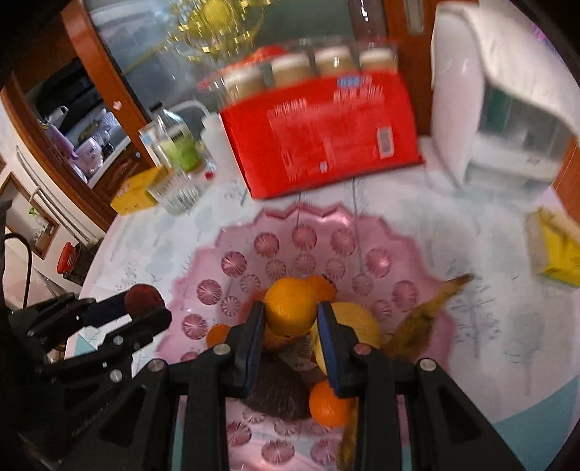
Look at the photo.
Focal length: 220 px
Q: What's the length of the vector from the pink scalloped fruit bowl near (375, 267) to the orange fruit near (290, 300)? In millimetres, please. No need to be exact. Reply in plain English.
A: The distance of the pink scalloped fruit bowl near (375, 267) from the orange fruit near (290, 300) is about 129 millimeters.
Q: Could you check which is nearer to the camera, the pink scalloped fruit bowl or the red package near (315, 133)? Reply in plain English.
A: Between the pink scalloped fruit bowl and the red package near (315, 133), the one closer to the camera is the pink scalloped fruit bowl.
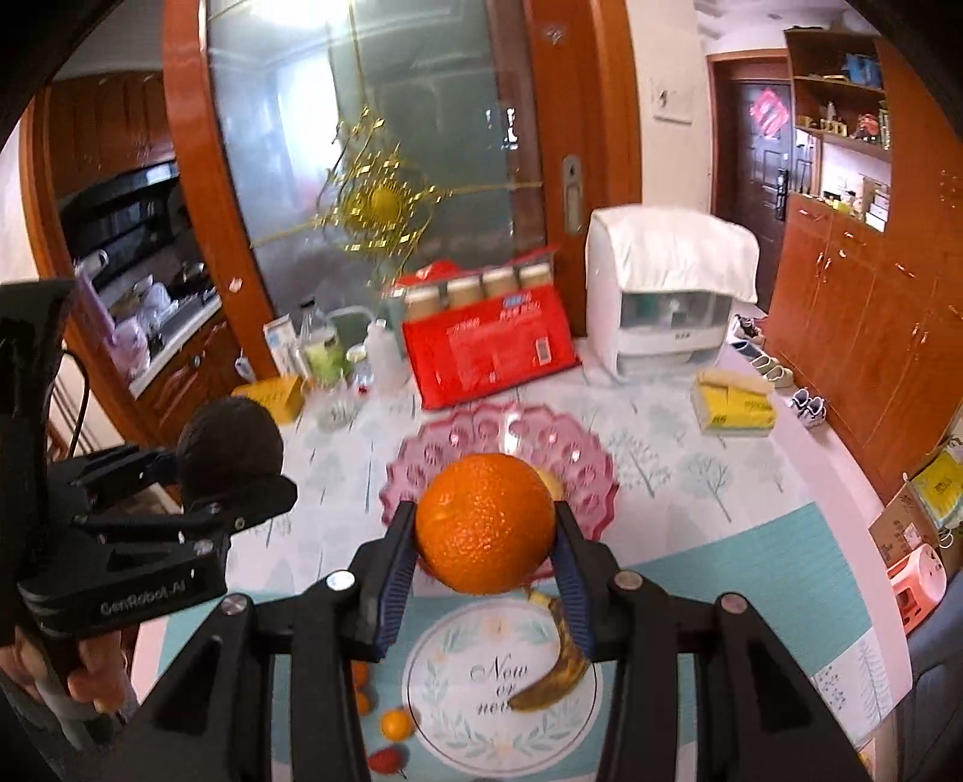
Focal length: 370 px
Q: What's the length of the vector from the yellow box near (278, 394) to the pink bowl near (546, 438)? In millimetres, please. No need to be exact. Reply in plain English.
A: The distance of the yellow box near (278, 394) from the pink bowl near (546, 438) is about 520 millimeters.
Q: Could you check which is nearer to the camera, the orange near (486, 511) or the pink bowl? Reply in plain English.
A: Between the orange near (486, 511) and the pink bowl, the one closer to the camera is the orange.
